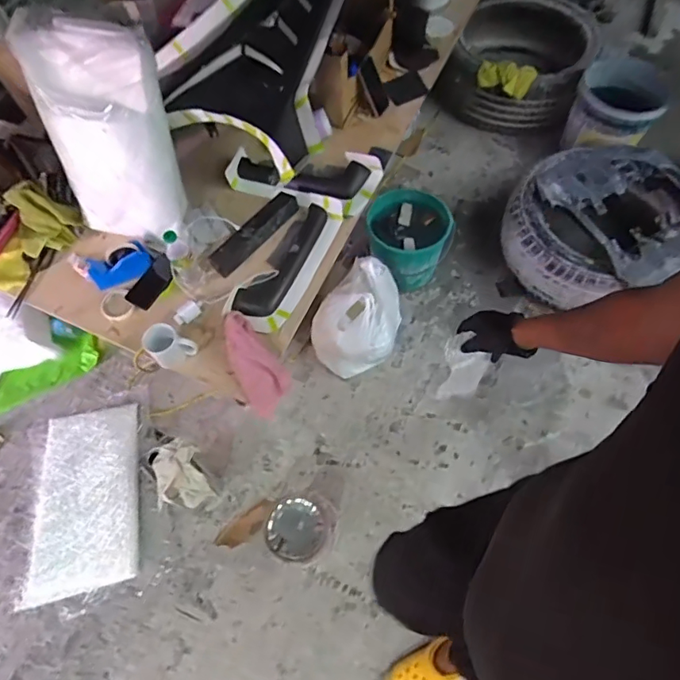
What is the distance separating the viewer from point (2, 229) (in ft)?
4.697

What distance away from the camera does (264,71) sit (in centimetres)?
128.8

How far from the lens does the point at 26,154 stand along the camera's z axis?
1536 millimetres

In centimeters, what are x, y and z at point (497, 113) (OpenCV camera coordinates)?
(66.9, -95.8, 214.0)

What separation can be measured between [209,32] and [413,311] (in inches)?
42.62

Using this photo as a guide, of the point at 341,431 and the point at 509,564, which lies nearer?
the point at 509,564

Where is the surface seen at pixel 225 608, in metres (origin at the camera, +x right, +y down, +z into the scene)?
(-0.308, 0.726, 1.364)

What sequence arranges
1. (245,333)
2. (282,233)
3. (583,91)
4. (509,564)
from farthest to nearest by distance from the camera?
(583,91) > (282,233) > (245,333) > (509,564)

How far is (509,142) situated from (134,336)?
1.735 metres

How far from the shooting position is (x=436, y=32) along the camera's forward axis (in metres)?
1.861

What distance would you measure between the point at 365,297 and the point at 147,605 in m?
1.017

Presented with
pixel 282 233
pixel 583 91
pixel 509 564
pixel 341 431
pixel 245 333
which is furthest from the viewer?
pixel 583 91

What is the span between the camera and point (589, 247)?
1.643 metres

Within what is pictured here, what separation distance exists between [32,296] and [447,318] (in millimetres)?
1286

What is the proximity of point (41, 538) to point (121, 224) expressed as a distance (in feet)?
3.024

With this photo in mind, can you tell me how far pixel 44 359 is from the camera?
65.83 inches

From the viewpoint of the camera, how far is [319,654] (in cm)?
131.7

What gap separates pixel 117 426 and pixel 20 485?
1.066 ft

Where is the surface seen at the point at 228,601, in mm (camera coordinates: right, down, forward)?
(-302, 710, 1376)

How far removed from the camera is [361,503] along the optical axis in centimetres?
144.6

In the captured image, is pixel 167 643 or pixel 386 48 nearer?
pixel 167 643

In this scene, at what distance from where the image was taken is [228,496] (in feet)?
4.904

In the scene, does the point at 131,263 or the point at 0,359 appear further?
the point at 0,359
